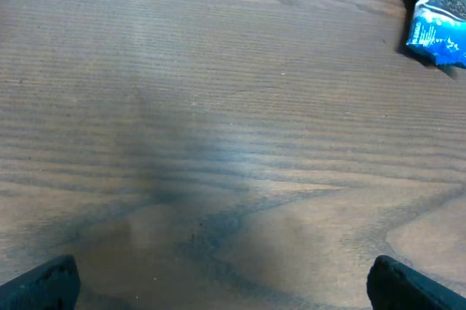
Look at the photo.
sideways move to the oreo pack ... right by 19.1 cm
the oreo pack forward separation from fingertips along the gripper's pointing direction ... 21.4 cm
